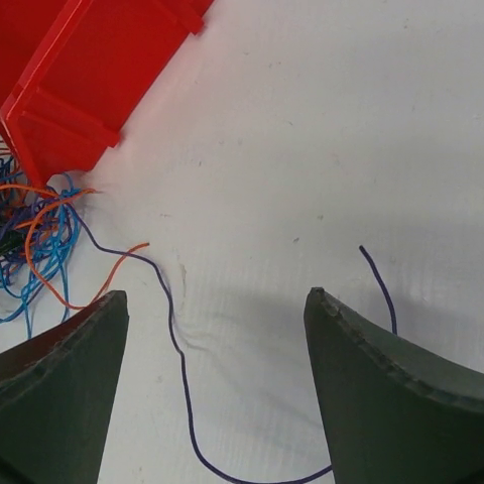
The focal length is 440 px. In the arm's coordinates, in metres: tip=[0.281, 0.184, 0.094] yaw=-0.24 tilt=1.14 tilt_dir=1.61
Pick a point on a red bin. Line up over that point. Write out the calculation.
Red bin: at (61, 59)
Spot straight below the gripper: (295, 301)
Gap right in the image ≈ -0.106 m
Gap up in the image ≈ 0.132 m
Image right, in the arm's axes = (cos(yaw), sin(yaw)) = (cos(-0.24), sin(-0.24)) = (0.971, -0.238)
Image up, in the arm's axes = (-sin(yaw), cos(yaw)) = (0.238, 0.971)
Move = gap right × image right + gap up × image up = -0.106 × (0.971, -0.238) + 0.132 × (0.238, 0.971) = (-0.072, 0.153) m
Goal = tip + move = (0.281, 0.184) + (-0.072, 0.153) = (0.209, 0.337) m
Length of the move = √((-0.072)² + 0.153²) = 0.169 m
Already lined up (within 0.02 m)? 0.169 ≥ 0.02, so no
